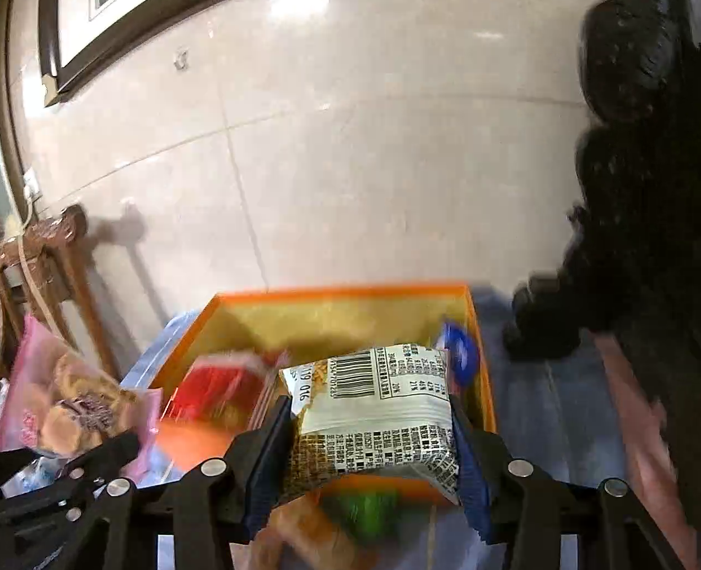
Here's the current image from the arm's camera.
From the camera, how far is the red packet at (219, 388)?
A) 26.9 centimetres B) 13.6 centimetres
A
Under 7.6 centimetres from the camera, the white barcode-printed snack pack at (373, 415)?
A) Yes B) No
B
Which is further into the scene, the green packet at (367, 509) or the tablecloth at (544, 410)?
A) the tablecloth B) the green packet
A
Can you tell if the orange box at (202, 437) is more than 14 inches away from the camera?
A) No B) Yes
A
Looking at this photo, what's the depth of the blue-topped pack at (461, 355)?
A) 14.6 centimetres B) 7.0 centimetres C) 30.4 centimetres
C
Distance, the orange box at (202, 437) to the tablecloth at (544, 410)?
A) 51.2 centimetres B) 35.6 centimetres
B
